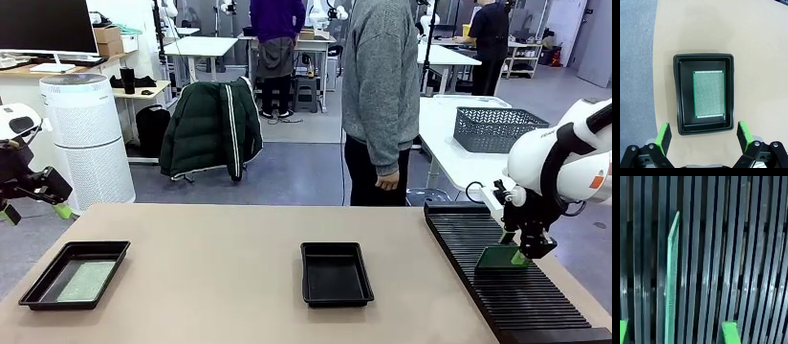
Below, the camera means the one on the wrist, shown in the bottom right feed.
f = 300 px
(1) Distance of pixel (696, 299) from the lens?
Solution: around 8.3 inches
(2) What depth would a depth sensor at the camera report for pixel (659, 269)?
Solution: around 7.6 inches
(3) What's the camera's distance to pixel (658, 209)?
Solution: around 7.1 inches
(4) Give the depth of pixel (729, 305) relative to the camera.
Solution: around 8.6 inches
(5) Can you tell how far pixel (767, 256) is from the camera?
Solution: around 8.4 inches
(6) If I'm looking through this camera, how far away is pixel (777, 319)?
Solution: around 9.2 inches
